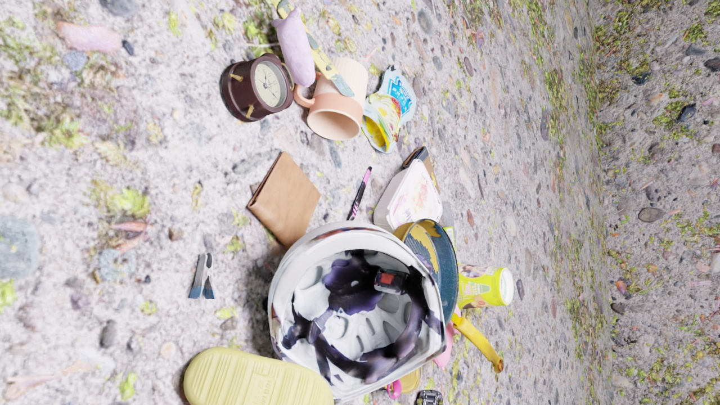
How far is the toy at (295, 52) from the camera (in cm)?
75.0
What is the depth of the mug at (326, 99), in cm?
81.4
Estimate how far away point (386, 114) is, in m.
0.971
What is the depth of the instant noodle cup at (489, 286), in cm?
113.7
